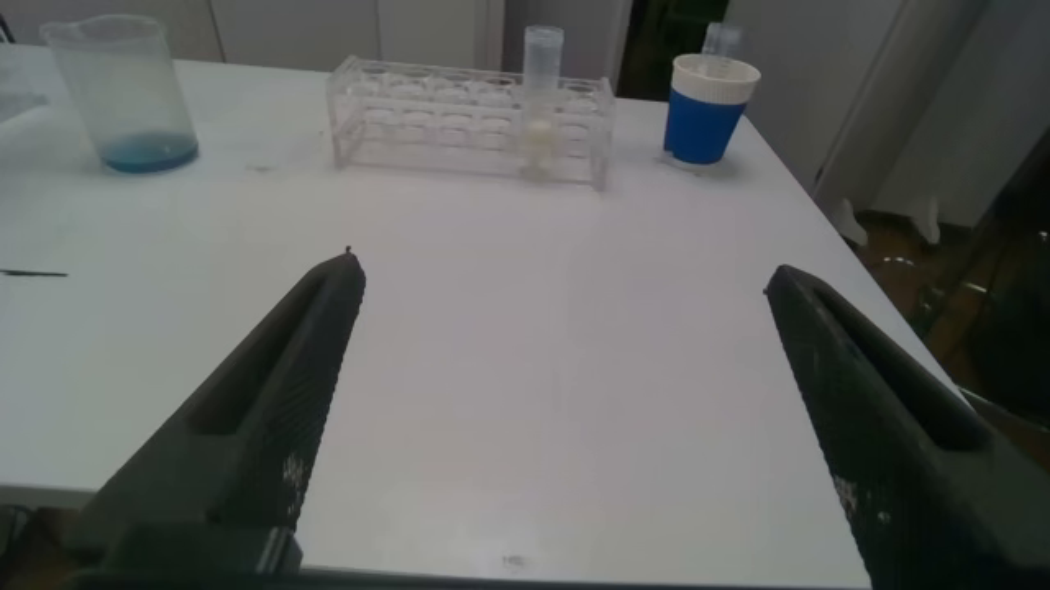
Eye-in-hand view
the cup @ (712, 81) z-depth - 45.4 centimetres
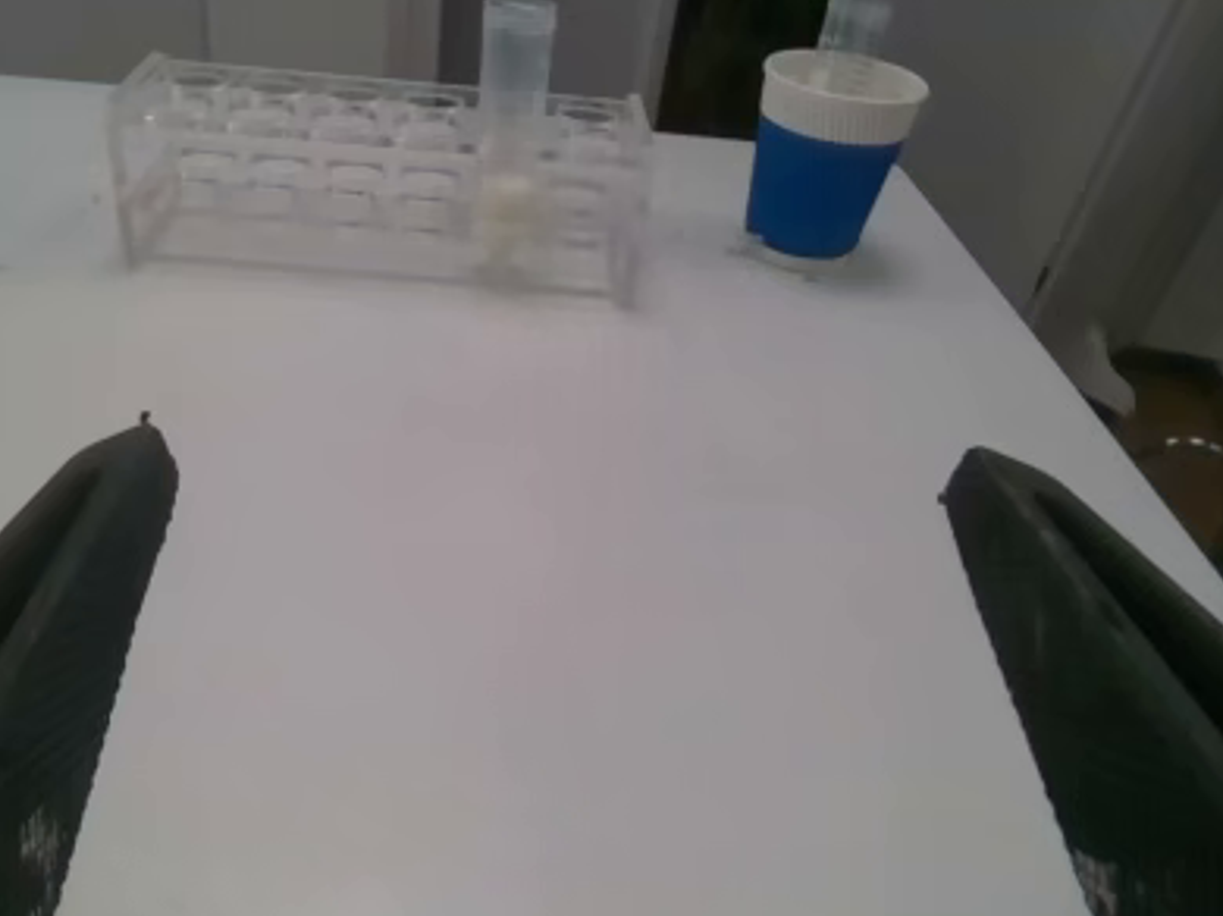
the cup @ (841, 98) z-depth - 45.7 centimetres
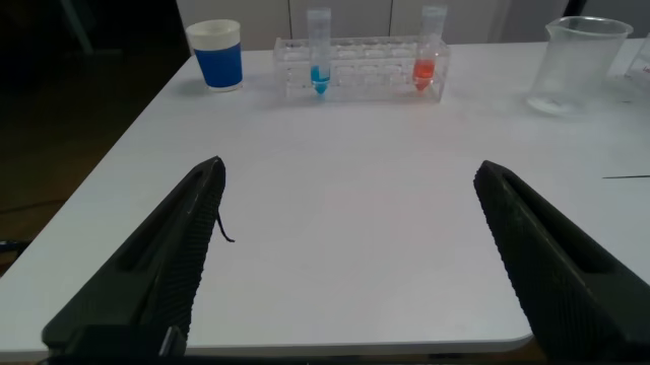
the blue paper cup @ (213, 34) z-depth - 45.7 centimetres
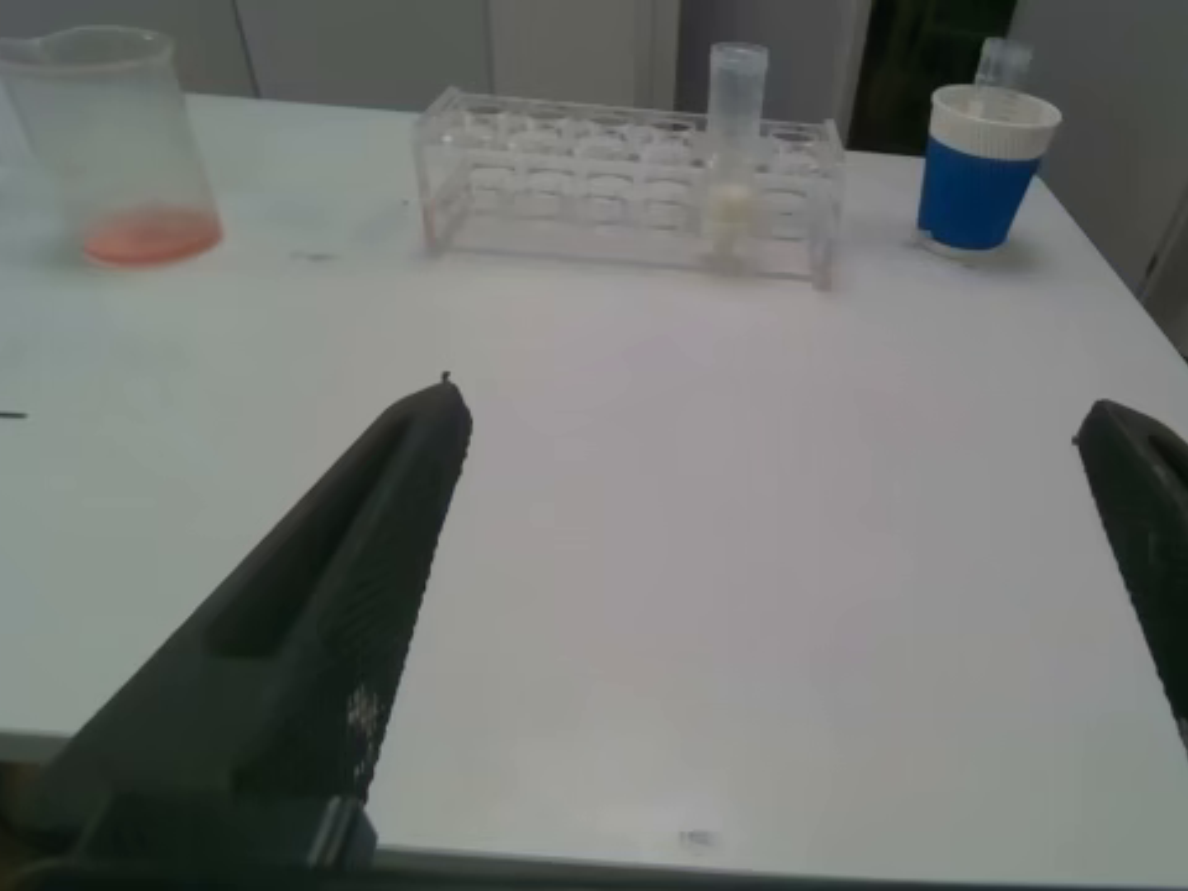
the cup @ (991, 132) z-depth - 46.1 centimetres
